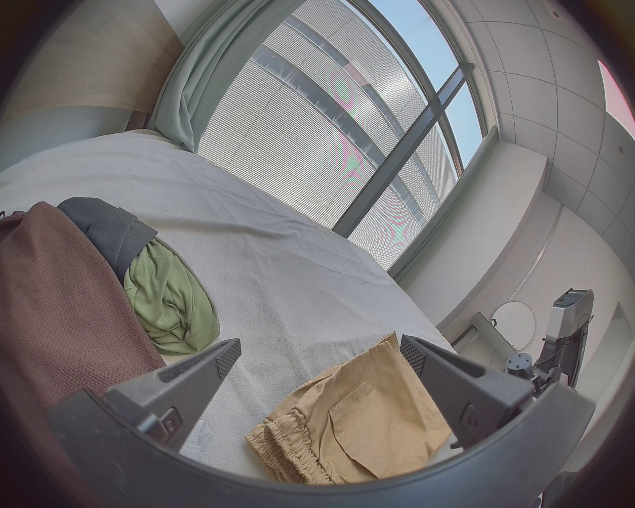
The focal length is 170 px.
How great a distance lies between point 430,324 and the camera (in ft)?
2.989

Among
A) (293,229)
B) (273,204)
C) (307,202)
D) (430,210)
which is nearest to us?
(293,229)

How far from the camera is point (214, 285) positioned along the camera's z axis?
0.238 metres

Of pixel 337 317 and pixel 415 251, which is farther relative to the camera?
pixel 415 251

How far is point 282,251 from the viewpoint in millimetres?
476

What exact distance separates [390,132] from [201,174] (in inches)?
57.00

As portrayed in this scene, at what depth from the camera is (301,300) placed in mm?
351

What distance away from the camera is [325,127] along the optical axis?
38.93 inches

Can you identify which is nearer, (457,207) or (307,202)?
(307,202)

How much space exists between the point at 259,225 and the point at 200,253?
0.268 metres

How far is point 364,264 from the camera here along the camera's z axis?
107.7 centimetres

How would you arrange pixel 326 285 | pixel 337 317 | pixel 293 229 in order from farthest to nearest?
pixel 293 229 → pixel 326 285 → pixel 337 317

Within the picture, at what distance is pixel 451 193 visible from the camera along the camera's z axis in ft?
5.425

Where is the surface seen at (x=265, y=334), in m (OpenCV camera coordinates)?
(-0.075, 0.117, 0.228)

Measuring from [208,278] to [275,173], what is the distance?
3.267 ft

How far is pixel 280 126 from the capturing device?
877mm

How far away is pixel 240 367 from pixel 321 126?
4.186ft

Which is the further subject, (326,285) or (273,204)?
(273,204)

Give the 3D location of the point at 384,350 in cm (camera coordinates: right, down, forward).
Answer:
(13.1, 18.8, 29.5)

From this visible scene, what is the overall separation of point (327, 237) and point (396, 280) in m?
1.418

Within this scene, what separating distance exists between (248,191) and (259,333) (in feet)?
2.451

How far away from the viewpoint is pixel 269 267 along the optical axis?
1.222 feet

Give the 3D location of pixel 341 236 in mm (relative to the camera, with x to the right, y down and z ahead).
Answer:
(201, -151, 1428)
